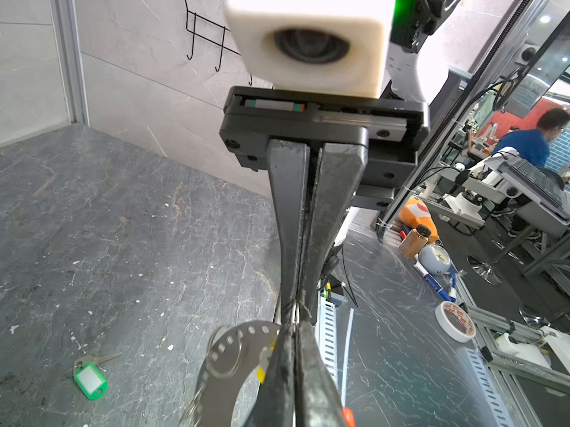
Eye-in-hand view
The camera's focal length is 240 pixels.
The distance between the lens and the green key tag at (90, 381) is 336 millimetres.
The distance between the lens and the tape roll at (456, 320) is 597 millimetres.
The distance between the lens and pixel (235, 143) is 125 millimetres.
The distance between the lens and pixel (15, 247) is 430 millimetres.
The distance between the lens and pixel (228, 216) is 646 millimetres.
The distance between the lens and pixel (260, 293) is 512 millimetres.
